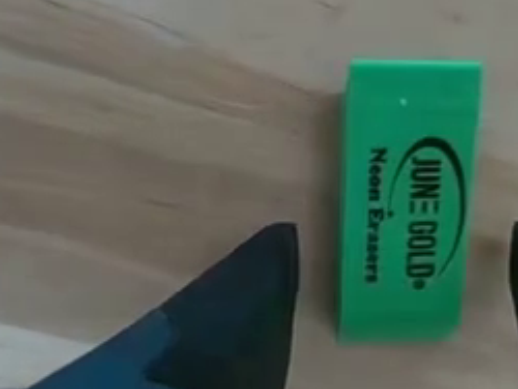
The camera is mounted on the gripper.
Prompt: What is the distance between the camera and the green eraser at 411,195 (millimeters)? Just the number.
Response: 100

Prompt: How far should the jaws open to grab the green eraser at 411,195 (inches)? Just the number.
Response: 0.8

